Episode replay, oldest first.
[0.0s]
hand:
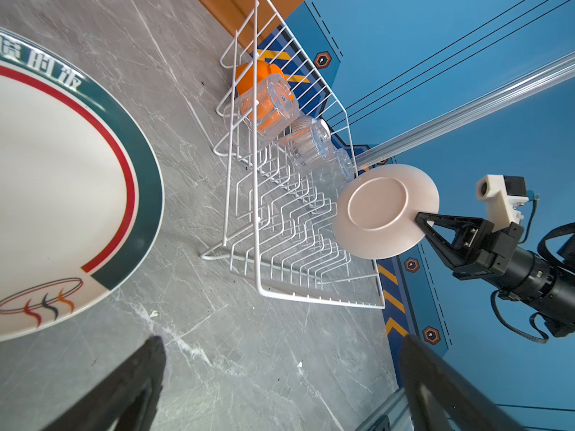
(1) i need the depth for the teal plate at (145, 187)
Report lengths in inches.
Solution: Approximately 9.0 inches.
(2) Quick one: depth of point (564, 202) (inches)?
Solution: Approximately 25.1 inches.
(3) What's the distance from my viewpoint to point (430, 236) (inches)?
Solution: Approximately 13.6 inches.
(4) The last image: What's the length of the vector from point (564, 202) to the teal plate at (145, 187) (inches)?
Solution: Approximately 37.3 inches.
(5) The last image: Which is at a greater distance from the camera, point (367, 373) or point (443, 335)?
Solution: Point (443, 335).
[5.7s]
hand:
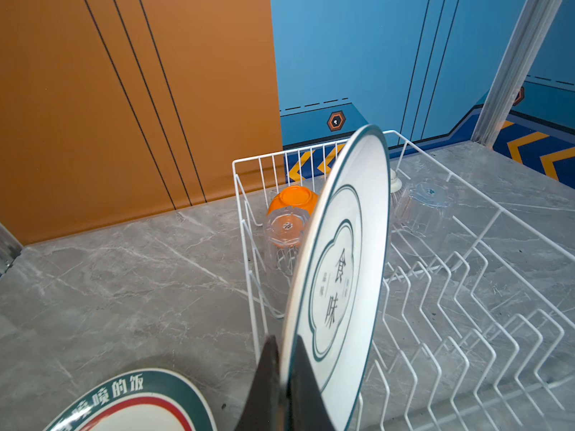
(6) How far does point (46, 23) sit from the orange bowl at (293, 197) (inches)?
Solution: Approximately 17.1 inches.
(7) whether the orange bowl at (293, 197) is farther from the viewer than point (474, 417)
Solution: Yes.
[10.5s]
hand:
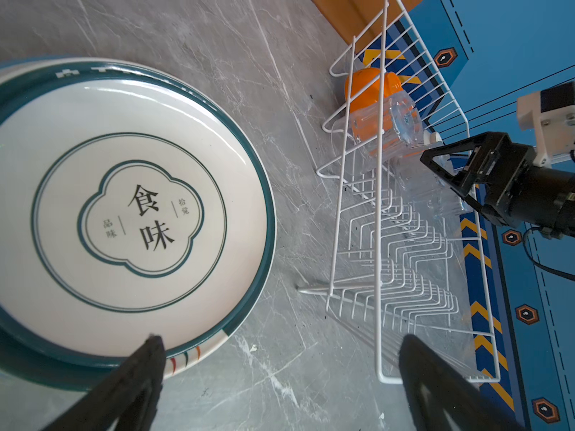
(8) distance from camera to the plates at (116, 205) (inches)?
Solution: Approximately 6.4 inches.
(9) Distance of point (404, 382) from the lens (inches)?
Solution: Approximately 3.8 inches.
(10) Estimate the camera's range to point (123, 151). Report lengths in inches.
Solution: Approximately 6.8 inches.
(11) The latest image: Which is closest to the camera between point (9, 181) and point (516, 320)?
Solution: Point (9, 181).
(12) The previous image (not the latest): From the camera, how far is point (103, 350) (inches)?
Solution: Approximately 13.0 inches.
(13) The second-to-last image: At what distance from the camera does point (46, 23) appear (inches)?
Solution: Approximately 13.5 inches.
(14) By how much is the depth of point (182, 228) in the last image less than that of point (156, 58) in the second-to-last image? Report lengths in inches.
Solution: 8.5 inches.
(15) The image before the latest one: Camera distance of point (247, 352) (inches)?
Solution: Approximately 12.4 inches.
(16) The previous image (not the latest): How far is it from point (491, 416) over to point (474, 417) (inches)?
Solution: Approximately 0.6 inches.
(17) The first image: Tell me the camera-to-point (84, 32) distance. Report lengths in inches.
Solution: Approximately 10.0 inches.
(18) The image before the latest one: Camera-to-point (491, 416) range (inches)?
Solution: Approximately 10.0 inches.
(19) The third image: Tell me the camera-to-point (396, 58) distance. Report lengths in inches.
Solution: Approximately 20.5 inches.
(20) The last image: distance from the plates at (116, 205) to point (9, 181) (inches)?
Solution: Approximately 2.0 inches.
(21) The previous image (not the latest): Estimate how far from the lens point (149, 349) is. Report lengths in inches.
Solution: Approximately 12.9 inches.
